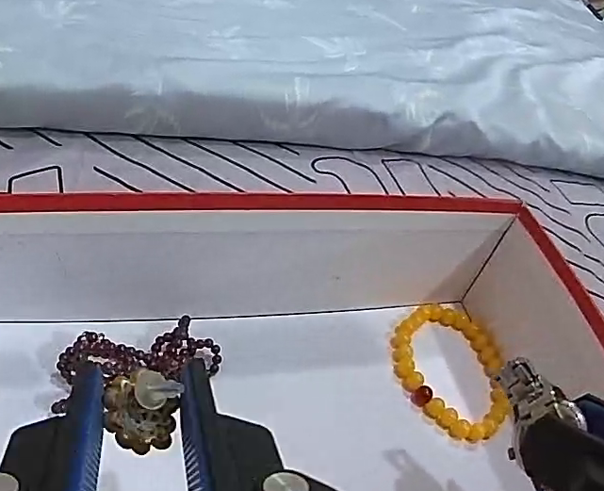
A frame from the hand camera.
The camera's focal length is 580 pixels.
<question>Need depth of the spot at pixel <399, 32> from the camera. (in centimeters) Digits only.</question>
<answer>45.1</answer>
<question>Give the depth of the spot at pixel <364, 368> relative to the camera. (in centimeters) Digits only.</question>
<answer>24.1</answer>
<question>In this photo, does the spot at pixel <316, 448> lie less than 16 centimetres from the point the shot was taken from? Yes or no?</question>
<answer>no</answer>
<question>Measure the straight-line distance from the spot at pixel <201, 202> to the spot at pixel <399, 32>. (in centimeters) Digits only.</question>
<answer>32.6</answer>
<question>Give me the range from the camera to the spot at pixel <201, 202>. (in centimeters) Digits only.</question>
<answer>19.1</answer>
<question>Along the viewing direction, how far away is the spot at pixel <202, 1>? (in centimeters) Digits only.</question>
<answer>39.3</answer>
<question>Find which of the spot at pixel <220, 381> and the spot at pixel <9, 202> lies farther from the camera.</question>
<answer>spot at pixel <220, 381></answer>
